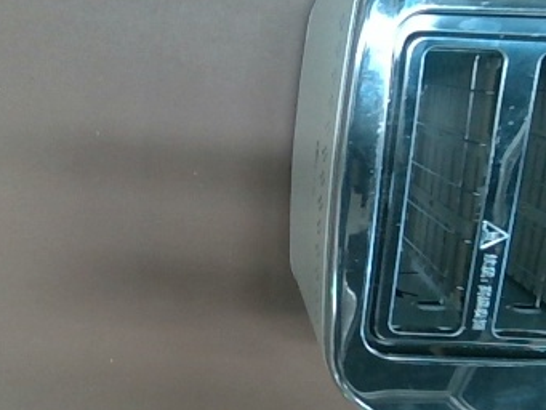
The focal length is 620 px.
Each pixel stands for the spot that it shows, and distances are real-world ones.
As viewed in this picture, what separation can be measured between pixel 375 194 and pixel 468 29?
8.3cm

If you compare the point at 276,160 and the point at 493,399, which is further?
the point at 276,160

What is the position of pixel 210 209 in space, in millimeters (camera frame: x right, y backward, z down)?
(-49, -483, 3)

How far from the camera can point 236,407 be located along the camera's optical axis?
52.7cm

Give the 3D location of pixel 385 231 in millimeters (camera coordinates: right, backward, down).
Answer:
(53, -308, 13)

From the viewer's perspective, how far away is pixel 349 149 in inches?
11.85

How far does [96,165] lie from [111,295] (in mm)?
107

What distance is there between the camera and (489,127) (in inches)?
12.15

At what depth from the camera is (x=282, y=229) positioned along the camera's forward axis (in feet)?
1.62

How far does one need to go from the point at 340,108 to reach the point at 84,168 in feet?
0.79

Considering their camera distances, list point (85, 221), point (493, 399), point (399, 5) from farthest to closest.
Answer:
1. point (85, 221)
2. point (493, 399)
3. point (399, 5)

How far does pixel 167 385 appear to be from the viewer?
1.695 feet

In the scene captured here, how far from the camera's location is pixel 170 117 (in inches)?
18.24

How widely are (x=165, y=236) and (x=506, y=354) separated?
0.854ft

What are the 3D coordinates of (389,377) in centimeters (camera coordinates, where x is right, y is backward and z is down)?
(5.9, -32.5, 8.8)

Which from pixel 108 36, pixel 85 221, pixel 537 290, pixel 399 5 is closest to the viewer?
pixel 399 5

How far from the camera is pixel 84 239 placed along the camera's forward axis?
0.48 metres

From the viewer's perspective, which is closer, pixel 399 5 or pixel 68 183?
pixel 399 5

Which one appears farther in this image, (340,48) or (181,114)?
(181,114)

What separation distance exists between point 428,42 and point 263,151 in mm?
204

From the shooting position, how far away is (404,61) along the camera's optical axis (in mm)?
290

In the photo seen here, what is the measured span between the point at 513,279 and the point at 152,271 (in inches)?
10.21

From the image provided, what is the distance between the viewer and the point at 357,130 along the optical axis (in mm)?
298
